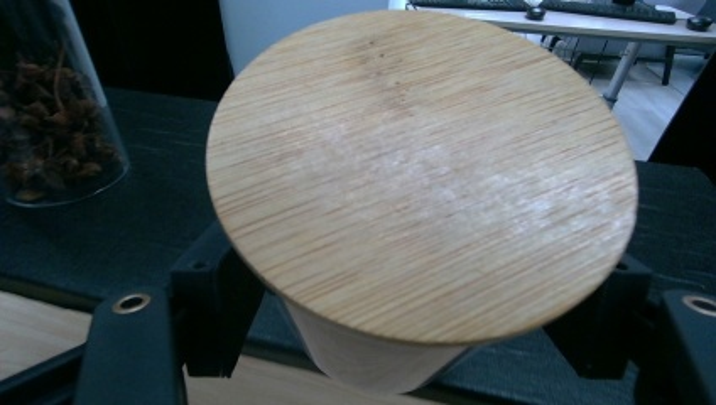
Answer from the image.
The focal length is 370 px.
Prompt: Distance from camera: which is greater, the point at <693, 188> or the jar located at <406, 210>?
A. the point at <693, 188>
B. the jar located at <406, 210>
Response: A

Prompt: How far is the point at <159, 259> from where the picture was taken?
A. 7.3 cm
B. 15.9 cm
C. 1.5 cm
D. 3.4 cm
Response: B

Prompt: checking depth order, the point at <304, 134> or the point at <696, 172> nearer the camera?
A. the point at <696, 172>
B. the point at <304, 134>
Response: B

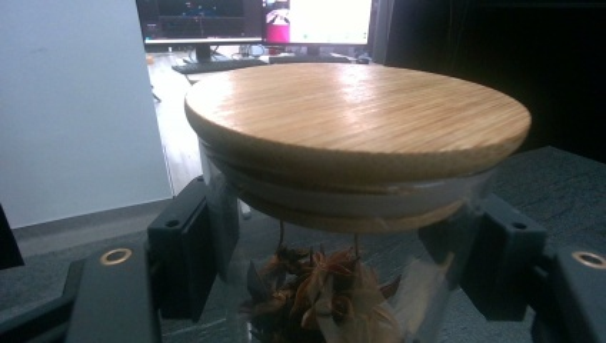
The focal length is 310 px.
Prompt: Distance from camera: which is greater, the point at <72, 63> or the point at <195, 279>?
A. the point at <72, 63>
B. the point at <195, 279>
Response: A

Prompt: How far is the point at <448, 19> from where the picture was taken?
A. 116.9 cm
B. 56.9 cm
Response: A

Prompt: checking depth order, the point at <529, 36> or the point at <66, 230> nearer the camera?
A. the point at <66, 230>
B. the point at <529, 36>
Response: B

